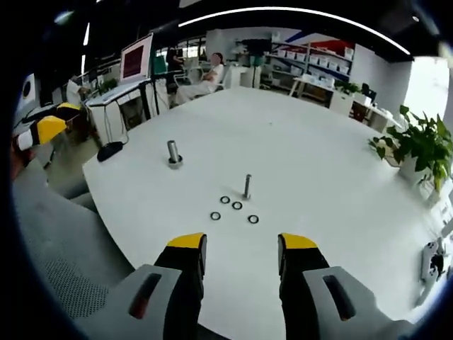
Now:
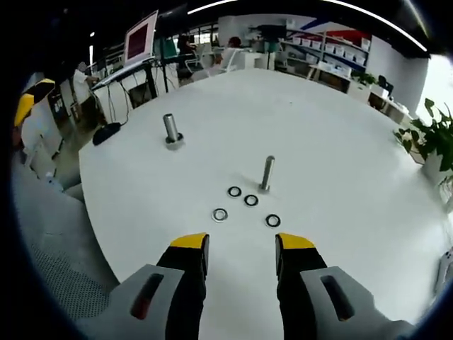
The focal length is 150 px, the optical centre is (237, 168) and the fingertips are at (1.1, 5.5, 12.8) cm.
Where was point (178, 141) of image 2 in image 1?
[178, 162]
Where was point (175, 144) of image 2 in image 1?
[176, 164]
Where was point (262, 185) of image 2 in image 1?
[244, 194]
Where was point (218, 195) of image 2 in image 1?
[212, 203]
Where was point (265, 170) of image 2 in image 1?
[245, 184]
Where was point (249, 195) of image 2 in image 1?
[235, 201]
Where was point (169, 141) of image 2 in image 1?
[171, 161]
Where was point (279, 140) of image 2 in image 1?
[264, 156]
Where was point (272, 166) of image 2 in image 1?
[250, 181]
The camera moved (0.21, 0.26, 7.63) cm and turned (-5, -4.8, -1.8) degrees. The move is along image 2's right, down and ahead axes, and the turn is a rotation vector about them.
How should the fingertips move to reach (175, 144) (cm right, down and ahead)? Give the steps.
Same point in image 1: (176, 164)
Lens distortion: small
Corrected for the turn = (176, 164) rotated by (5, 4.8, 1.8) degrees = (190, 149)
Parallax in x = 190 - 175 = 15 px
Pixels from centre = 190 - 237 = -47 px
Depth = (focal length * move right - pixels from centre * move ahead) / parallax = (150 * 0.21 - (-47) * 7.63) / 15 = (31.5 - (-358.61)) / 15 = 390.11 / 15 = 26.0 cm
Right of the camera ≈ -11.6 cm
Down from the camera ≈ -4.5 cm
Offset = (right, down, depth) - fingertips = (-11.6, -4.5, 26.0) - (1.1, 5.5, 12.8) = (-12.7, -10.0, 13.2) cm
Between the fingers? no
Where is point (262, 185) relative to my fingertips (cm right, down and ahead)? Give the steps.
Same point in image 1: (244, 194)
Lens distortion: small
Corrected for the turn = (244, 194) rotated by (5, 4.8, 1.8) degrees = (256, 181)
Parallax in x = 256 - 262 = -6 px, too small to triangulate
Estimated depth ≈ 19.4 cm
Right of the camera = (x - centre x) * depth / focal length = (262 - 237) * 19.4 / 150 = 3.2 cm
Down from the camera = (y - centre y) * depth / focal length = (185 - 168) * 19.4 / 150 = 2.2 cm
Offset = (right, down, depth) - fingertips = (3.2, 2.2, 19.4) - (1.1, 5.5, 12.8) = (2.1, -3.3, 6.6) cm
Between the fingers? no
